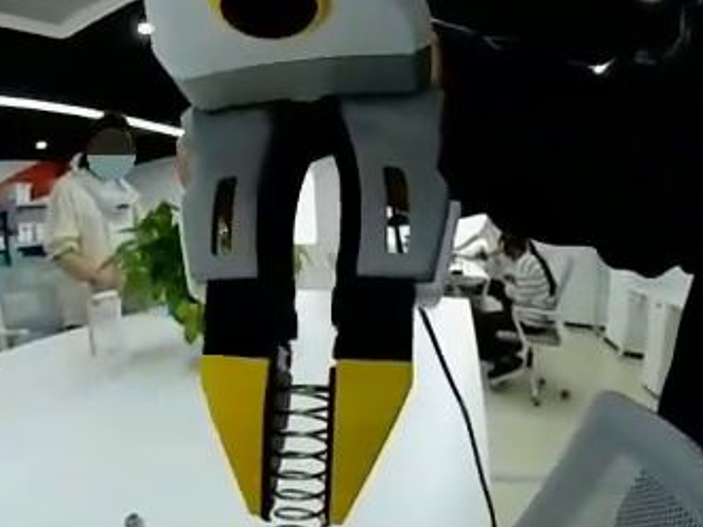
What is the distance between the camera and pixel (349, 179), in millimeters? That's 134 mm.
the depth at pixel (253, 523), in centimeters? 34.3 cm from the camera.
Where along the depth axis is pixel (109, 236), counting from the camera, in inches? That's 58.2 in.
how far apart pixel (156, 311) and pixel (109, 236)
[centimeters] About 33.6 cm, straight-line.
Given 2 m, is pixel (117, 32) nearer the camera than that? No.
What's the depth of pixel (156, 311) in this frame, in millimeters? Its depth is about 1560 mm.
